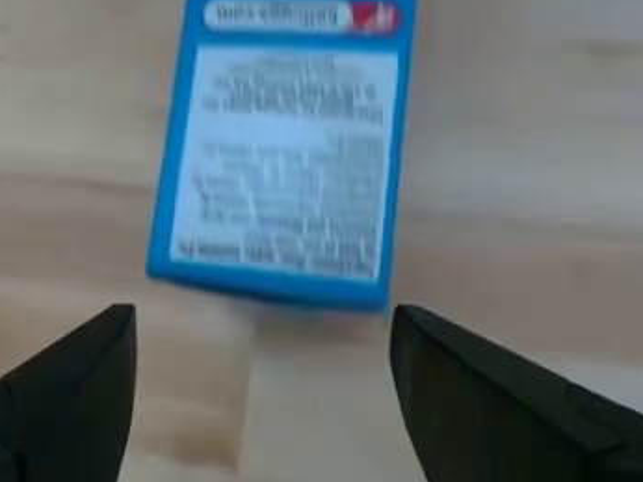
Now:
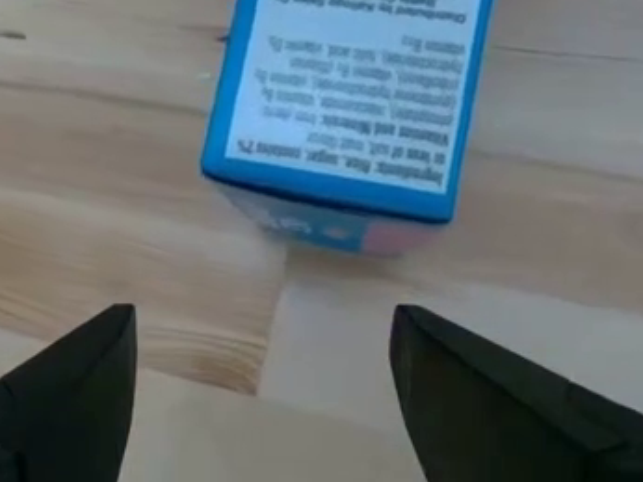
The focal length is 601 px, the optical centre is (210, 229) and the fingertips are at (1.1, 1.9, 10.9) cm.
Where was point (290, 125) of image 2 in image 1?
[228, 226]
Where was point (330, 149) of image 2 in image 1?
[266, 247]
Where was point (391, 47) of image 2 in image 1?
[316, 148]
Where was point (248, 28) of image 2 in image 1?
[181, 139]
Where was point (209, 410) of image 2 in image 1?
out of view
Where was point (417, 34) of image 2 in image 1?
[339, 134]
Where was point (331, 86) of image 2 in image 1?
[263, 188]
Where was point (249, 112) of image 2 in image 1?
[189, 216]
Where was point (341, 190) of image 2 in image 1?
[280, 285]
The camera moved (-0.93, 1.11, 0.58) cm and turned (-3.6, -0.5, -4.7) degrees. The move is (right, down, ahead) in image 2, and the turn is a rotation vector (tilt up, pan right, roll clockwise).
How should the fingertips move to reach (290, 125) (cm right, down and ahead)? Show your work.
Match in image 1: (228, 226)
Lens distortion: small
Corrected for the turn = (228, 226) rotated by (3.6, 0.5, 4.7) degrees = (235, 190)
Shift in y = 190 - 125 = 65 px
Pixels from centre = 190 - 229 = -39 px
Depth = (focal length * move down - pixels from centre * move ahead) / shift = (601 * 1.11 - (-39) * 0.58) / 65 = (667.11 - (-22.62)) / 65 = 689.73 / 65 = 10.6 cm
Right of the camera = (x - centre x) * depth / focal length = (290 - 210) * 10.6 / 601 = 1.4 cm
Down from the camera = (y - centre y) * depth / focal length = (125 - 229) * 10.6 / 601 = -1.8 cm
Offset = (right, down, depth) - fingertips = (1.4, -1.8, 10.6) - (1.1, 1.9, 10.9) = (0.3, -3.7, -0.3) cm
Is that point where the fingertips would close? no
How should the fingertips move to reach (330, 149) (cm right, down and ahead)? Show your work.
Match in image 1: (266, 247)
Lens distortion: small
Corrected for the turn = (266, 247) rotated by (3.6, 0.5, 4.7) degrees = (271, 214)
Shift in y = 214 - 149 = 65 px
Pixels from centre = 214 - 229 = -15 px
Depth = (focal length * move down - pixels from centre * move ahead) / shift = (601 * 1.11 - (-15) * 0.58) / 65 = (667.11 - (-8.7)) / 65 = 675.81 / 65 = 10.4 cm
Right of the camera = (x - centre x) * depth / focal length = (330 - 210) * 10.4 / 601 = 2.1 cm
Down from the camera = (y - centre y) * depth / focal length = (149 - 229) * 10.4 / 601 = -1.4 cm
Offset = (right, down, depth) - fingertips = (2.1, -1.4, 10.4) - (1.1, 1.9, 10.9) = (1.0, -3.3, -0.5) cm
Is that point where the fingertips would close? no
